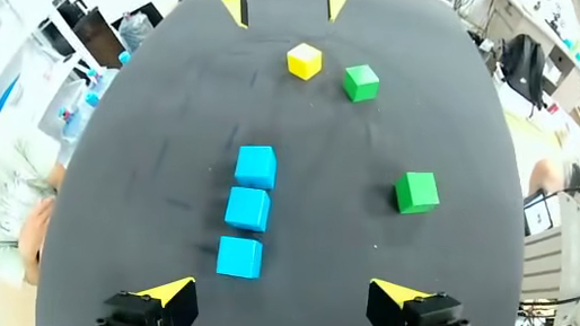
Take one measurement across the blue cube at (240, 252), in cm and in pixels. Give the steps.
Physical size ~ 3.1 cm
Edge pixels: (237, 277), (242, 238)
Size in the image = sqrt((242 - 237)**2 + (277 - 238)**2) = 39 px
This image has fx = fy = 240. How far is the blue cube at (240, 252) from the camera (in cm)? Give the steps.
Distance = focal length * physical size / size in the image = 240 * 3.1 / 39 = 19.1 cm
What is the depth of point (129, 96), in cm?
30.4
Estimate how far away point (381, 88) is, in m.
0.256
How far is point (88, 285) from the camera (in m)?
0.210
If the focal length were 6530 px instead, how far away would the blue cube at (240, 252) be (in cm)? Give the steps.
Distance = focal length * physical size / size in the image = 6530 * 3.1 / 39 = 519.1 cm
